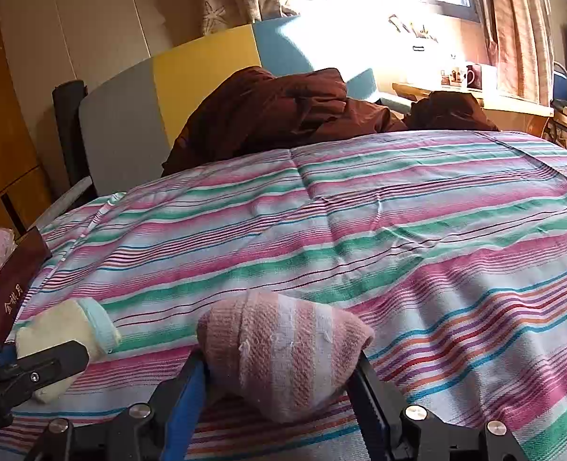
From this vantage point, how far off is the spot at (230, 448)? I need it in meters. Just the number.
0.095
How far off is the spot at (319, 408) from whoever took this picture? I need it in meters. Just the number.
0.089
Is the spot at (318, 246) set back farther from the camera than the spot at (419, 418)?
Yes.
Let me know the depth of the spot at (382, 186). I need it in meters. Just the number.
0.290
